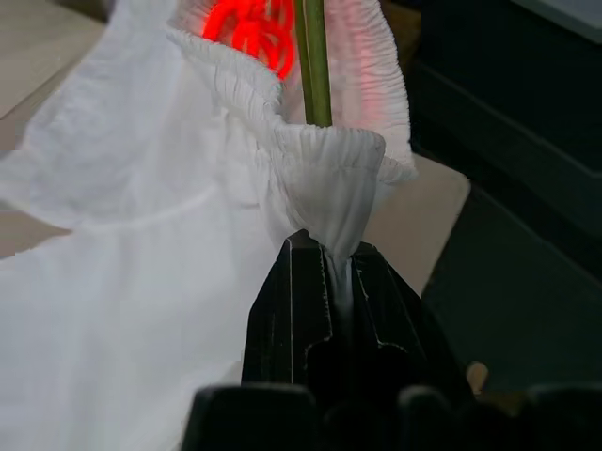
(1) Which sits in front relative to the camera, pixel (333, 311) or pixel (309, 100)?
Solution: Pixel (333, 311)
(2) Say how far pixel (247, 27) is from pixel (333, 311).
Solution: 11.2 cm
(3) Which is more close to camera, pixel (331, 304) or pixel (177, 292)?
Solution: Pixel (331, 304)
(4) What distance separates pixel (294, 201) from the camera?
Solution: 7.7 cm
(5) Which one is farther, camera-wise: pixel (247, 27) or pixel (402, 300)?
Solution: Pixel (247, 27)
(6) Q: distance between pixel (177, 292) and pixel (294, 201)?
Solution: 22.8 cm
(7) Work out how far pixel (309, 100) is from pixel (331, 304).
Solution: 5.0 cm
